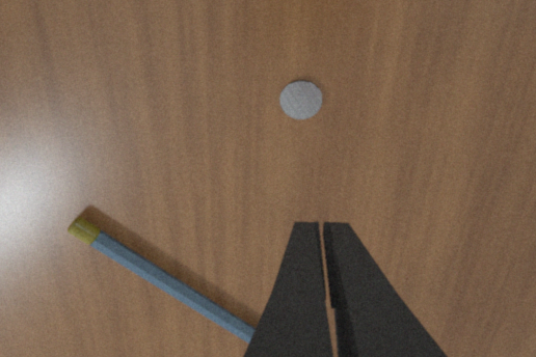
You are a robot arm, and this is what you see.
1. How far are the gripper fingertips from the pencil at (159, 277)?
157 mm from the fingertips.
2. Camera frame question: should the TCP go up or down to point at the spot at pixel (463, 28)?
Up, toward the spot at pixel (463, 28).
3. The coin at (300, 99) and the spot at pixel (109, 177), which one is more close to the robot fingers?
Looks like the coin at (300, 99).
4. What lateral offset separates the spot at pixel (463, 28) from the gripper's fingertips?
62 mm to the right or so.
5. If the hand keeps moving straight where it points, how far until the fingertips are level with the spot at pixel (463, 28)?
About 92 mm, forward only.
